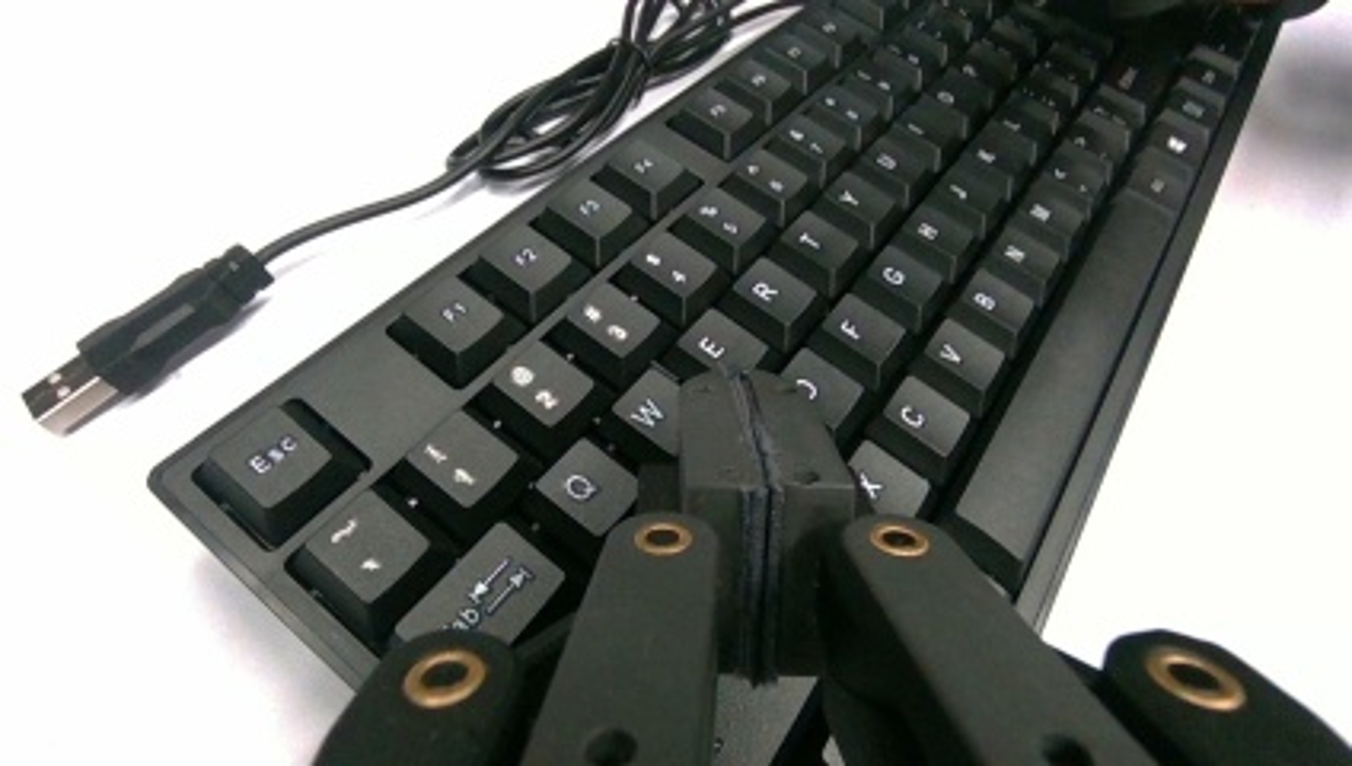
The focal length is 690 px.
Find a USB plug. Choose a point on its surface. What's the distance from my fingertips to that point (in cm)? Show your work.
Where the fingertips would meet: pixel (735, 428), depth: about 11.4 cm
USB plug: pixel (138, 346), depth: about 12.9 cm
Forward = object depth - fingertip depth = 12.9 - 11.4 = 1.5 cm
Right of the fingertips: about -11.0 cm
Down from the fingertips: about -1.4 cm
Straight-line distance = sqrt(forward^2 + right^2 + down^2) = sqrt(1.5^2 + (-11.0)^2 + (-1.4)^2) = 11.2 cm
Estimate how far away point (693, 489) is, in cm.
7.8
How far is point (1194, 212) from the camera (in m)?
0.19
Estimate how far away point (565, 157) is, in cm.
17.7
